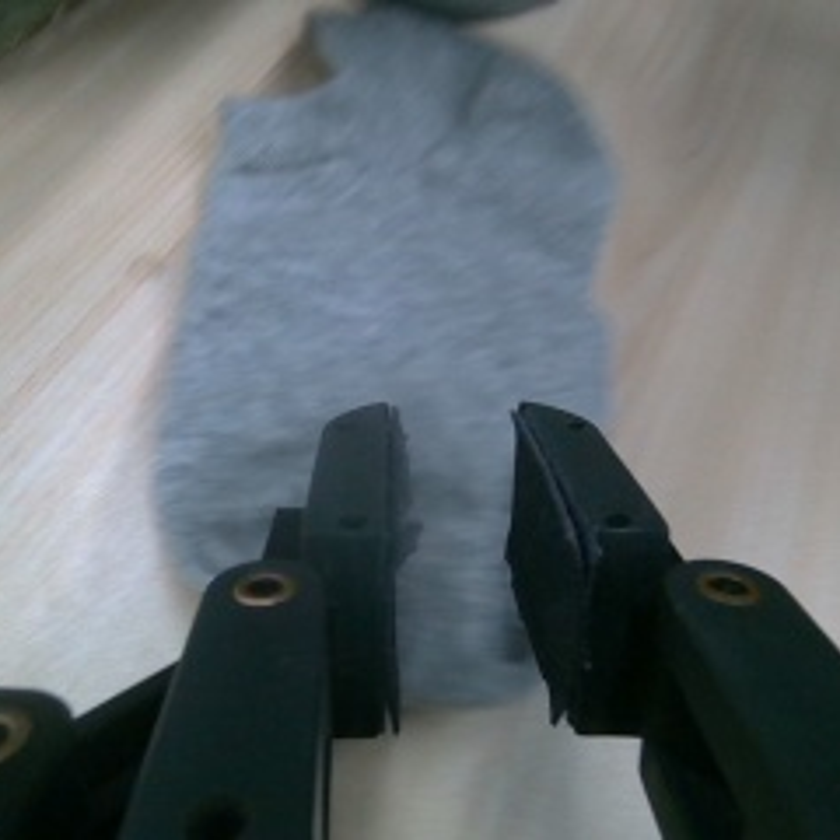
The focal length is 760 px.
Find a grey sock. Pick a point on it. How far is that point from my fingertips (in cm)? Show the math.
Where the fingertips would meet: at (451, 463), depth ≈ 11.2 cm
Grey sock: at (411, 201), depth ≈ 14.7 cm
Ahead = object depth - fingertip depth = 14.7 - 11.2 = 3.5 cm
Right of the fingertips ≈ -0.4 cm
Down from the fingertips ≈ -4.9 cm
Straight-line distance = √(ahead² + right² + down²) = √(3.5² + (-0.4)² + (-4.9)²) = 6.0 cm
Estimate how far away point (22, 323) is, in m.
0.123
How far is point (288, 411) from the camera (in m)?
0.108
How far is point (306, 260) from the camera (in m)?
0.129
